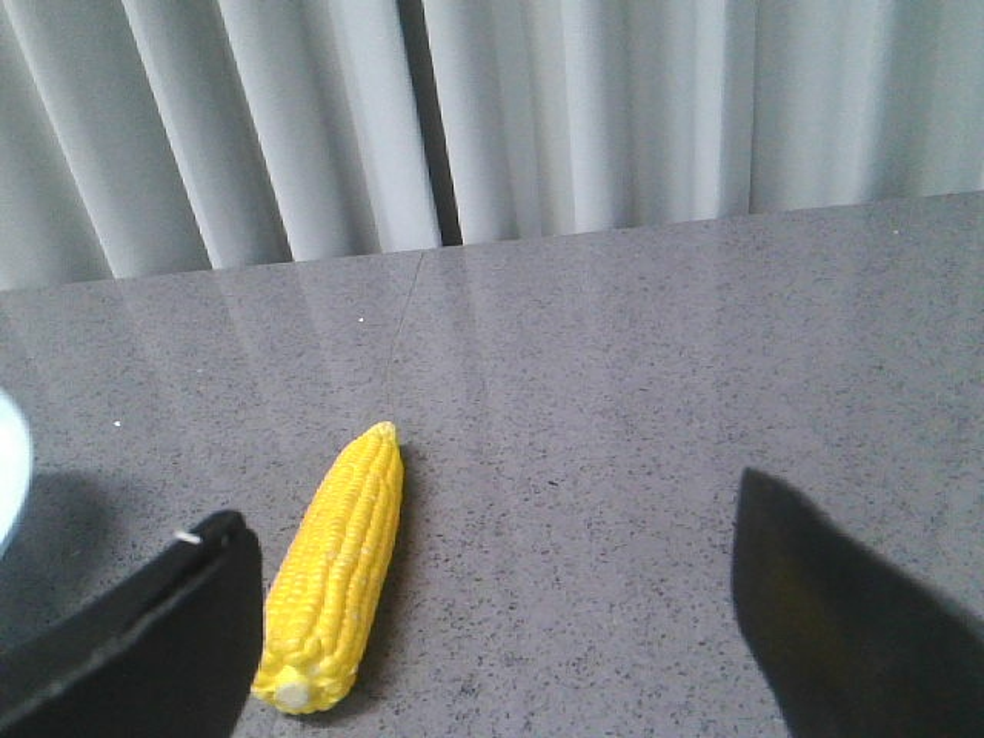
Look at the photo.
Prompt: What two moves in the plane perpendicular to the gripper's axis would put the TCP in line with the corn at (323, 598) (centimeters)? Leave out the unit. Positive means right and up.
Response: [-7.4, -14.1]

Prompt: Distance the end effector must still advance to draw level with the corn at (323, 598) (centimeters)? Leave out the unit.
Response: 16.8

